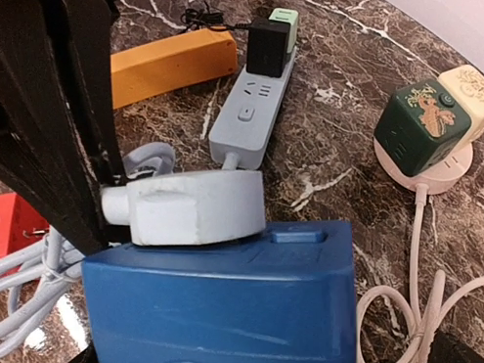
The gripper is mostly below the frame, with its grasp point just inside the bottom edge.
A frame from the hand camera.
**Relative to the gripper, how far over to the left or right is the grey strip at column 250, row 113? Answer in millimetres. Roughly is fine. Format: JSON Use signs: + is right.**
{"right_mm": -34}

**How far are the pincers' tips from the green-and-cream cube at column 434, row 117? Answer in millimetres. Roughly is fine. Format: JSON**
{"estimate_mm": 210}

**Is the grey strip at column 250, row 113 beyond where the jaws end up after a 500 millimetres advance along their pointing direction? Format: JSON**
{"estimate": false}

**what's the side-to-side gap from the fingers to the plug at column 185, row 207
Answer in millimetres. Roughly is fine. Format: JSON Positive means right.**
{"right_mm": -22}

